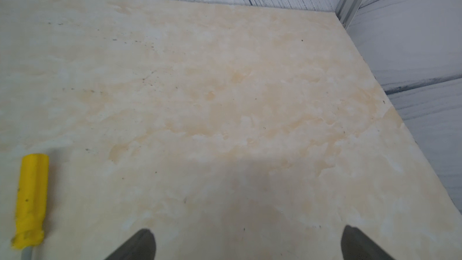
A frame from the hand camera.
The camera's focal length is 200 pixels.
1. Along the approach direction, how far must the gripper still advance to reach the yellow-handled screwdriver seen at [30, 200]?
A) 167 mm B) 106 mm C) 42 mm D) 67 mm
C)
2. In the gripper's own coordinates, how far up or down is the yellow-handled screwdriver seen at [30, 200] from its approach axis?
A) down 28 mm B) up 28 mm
A)
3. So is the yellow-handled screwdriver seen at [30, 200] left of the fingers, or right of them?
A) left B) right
A)
